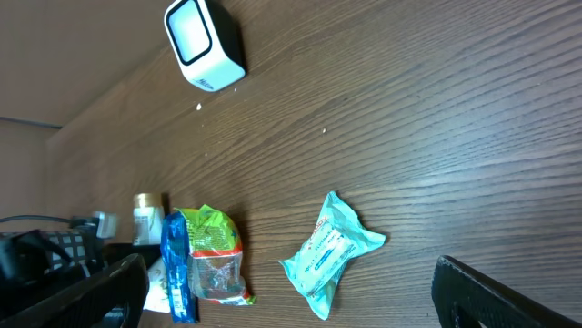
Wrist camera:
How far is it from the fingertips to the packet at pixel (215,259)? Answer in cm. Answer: roughly 35.4 cm
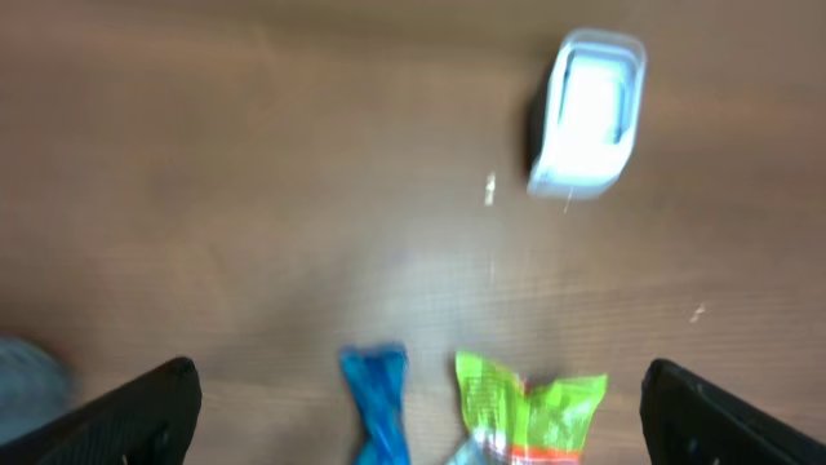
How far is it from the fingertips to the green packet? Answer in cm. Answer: roughly 30.4 cm
